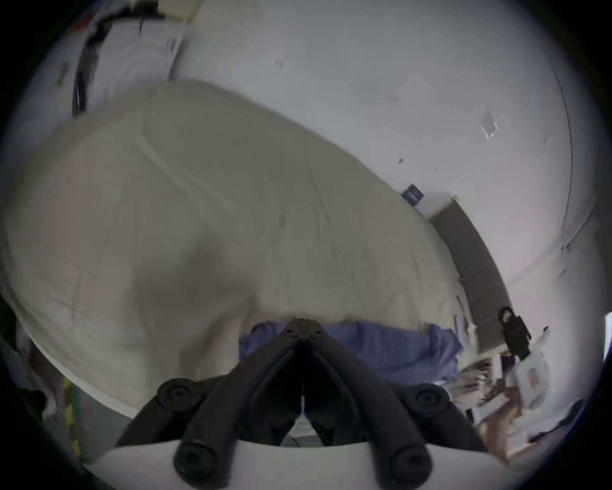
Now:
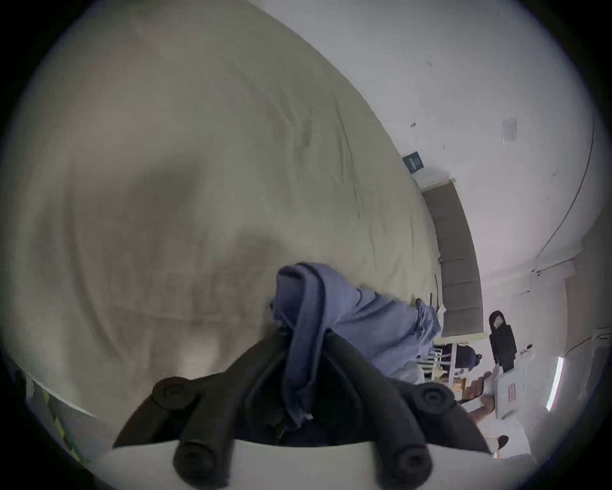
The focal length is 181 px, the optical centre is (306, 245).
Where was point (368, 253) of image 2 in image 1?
[352, 297]
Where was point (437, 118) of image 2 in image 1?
[419, 145]
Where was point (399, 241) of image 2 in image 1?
[396, 278]
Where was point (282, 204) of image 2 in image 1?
[266, 274]
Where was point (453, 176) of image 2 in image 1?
[454, 194]
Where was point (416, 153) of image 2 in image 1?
[412, 185]
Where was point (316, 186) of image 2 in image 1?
[293, 255]
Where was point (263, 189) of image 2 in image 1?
[252, 267]
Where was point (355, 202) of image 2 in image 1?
[334, 257]
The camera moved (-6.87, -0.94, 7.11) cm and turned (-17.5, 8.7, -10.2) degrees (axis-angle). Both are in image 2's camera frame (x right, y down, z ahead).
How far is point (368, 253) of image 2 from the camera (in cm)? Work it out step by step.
In image 1: (352, 297)
Lens distortion: small
Without the rotation = (352, 297) rotated by (17.5, -8.7, 10.2) degrees = (318, 244)
Parallax in x = 318 − 368 = -50 px
Pixels from centre = 318 − 306 = 12 px
Depth = (focal length × move right − pixels from centre × move ahead) ÷ parallax = (181 × (-6.87) − 12 × 7.11) ÷ (-50) = (-1243.47 − 85.32) ÷ (-50) = -1328.79 ÷ (-50) = 26.6 cm
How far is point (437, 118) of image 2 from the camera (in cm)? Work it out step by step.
In image 1: (419, 145)
Lens distortion: too large to triangulate
Depth by eye ≈ 74.6 cm
